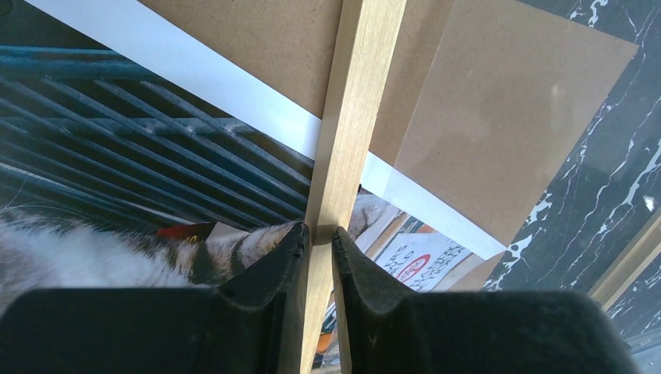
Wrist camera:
Relative to the gripper, the grey-and-white cat is on the left.
To be level with the wood strip near (370,17), the gripper must still advance three centimetres.
Compared with the fingertips, the wood strip near (370,17) sits off to the side by two centimetres to the right.
